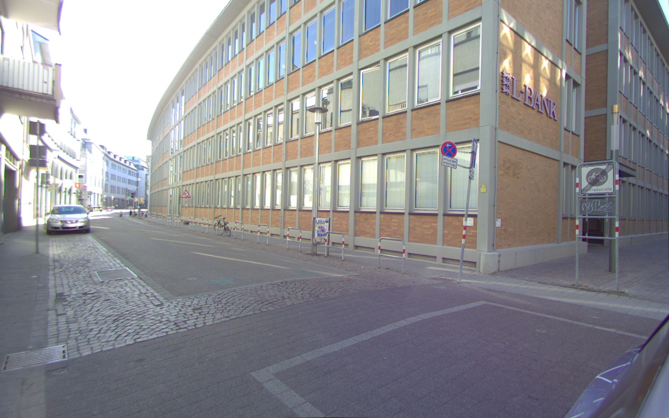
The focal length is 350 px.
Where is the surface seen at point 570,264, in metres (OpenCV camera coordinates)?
(7.17, 1.70, 10.30)

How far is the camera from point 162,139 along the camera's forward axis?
43.9 m

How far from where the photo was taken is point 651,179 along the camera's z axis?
22.6 m

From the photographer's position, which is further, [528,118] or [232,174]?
[232,174]

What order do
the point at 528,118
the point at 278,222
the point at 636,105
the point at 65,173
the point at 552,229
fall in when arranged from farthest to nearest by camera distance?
1. the point at 65,173
2. the point at 636,105
3. the point at 278,222
4. the point at 552,229
5. the point at 528,118

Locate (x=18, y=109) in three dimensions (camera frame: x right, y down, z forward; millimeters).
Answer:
(-10022, -2956, 11130)

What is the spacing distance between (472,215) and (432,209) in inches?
52.3

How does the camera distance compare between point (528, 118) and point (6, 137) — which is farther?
point (6, 137)

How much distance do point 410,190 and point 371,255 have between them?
240cm

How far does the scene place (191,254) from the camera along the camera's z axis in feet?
33.5

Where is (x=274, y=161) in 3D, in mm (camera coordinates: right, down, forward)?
(-2910, -2182, 17968)

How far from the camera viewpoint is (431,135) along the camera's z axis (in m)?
10.5

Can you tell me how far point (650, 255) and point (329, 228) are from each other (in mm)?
12141

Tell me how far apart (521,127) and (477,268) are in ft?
14.4

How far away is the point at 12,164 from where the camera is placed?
15.4 m

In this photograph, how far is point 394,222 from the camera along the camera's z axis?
11580 mm

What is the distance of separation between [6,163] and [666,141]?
40291 mm

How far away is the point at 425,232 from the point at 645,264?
275 inches

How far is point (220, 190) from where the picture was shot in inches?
950

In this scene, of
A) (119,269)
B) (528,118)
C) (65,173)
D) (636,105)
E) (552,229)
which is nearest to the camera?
(119,269)

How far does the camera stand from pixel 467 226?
7.85m

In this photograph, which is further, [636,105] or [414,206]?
[636,105]

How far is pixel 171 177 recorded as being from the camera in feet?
123
